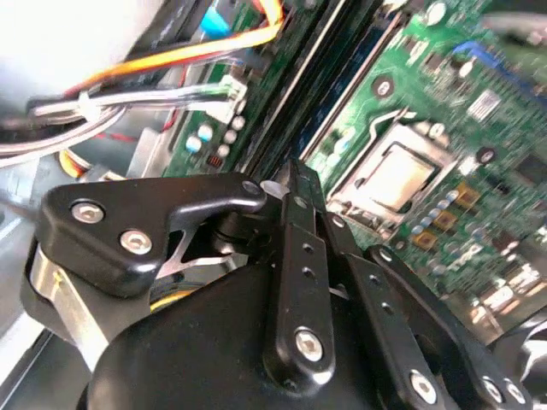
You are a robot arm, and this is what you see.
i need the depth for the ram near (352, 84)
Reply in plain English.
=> I'd estimate 158 millimeters.
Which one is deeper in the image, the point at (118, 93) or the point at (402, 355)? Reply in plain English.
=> The point at (118, 93) is farther.
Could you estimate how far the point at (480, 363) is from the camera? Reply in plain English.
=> Looks like 87 millimeters.
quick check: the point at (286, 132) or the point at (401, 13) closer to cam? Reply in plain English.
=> The point at (401, 13) is closer to the camera.
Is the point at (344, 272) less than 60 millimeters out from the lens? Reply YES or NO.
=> NO
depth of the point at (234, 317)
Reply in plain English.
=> It's roughly 72 millimeters from the lens.
